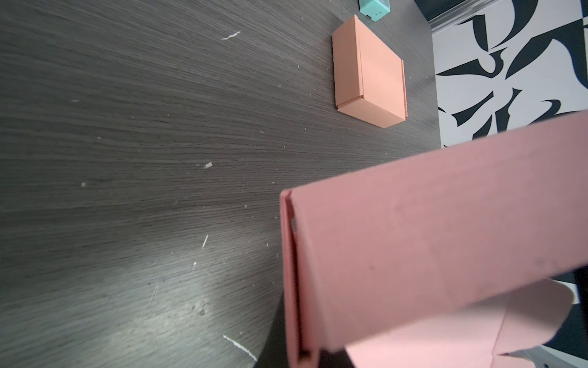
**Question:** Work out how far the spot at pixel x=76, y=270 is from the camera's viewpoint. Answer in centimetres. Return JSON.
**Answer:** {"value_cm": 11.9}

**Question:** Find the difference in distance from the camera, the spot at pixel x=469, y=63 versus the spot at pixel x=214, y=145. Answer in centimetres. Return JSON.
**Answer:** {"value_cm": 46.7}

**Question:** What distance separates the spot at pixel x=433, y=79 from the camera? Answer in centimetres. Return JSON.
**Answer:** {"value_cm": 63.0}

